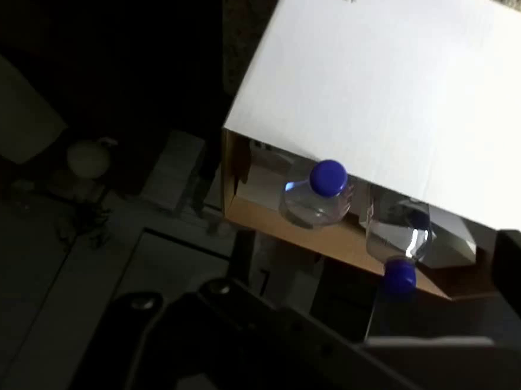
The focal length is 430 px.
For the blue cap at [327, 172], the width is 0.030 metres.
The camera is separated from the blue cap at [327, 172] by 0.344 metres.
